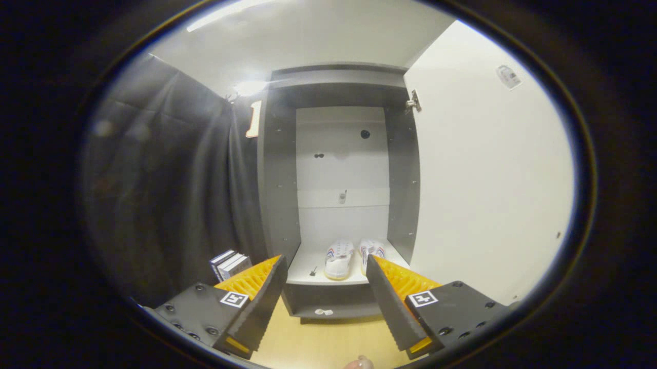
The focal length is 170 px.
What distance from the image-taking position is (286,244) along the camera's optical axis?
1.490 feet

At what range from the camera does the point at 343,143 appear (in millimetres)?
621

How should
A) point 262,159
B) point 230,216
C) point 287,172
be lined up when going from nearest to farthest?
point 262,159
point 287,172
point 230,216

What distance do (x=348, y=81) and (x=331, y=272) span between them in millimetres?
575

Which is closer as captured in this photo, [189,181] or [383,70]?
[383,70]

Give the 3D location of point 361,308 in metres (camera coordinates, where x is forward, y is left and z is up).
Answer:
(0.428, -0.096, -0.453)

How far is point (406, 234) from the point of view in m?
0.46

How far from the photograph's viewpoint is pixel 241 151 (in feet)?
3.09

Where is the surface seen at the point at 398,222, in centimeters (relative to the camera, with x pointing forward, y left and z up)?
(52.8, -22.0, -12.0)

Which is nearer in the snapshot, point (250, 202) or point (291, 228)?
point (291, 228)

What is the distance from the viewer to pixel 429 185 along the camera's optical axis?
13.68 inches

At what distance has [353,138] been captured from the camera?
619 millimetres

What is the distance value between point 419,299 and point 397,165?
531mm

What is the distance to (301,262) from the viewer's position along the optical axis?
0.48 meters

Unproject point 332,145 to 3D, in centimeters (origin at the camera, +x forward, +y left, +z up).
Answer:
(62.2, 0.1, 20.2)

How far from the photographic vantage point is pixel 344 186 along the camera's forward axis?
633mm

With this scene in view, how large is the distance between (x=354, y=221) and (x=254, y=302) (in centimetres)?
59.2

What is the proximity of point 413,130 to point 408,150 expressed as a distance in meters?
0.07

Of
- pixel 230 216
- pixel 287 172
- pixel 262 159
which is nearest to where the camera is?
pixel 262 159

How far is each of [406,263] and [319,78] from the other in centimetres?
65.3

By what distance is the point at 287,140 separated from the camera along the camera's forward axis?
0.51m

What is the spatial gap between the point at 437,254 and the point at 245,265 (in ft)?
2.20

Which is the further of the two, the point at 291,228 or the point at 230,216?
the point at 230,216
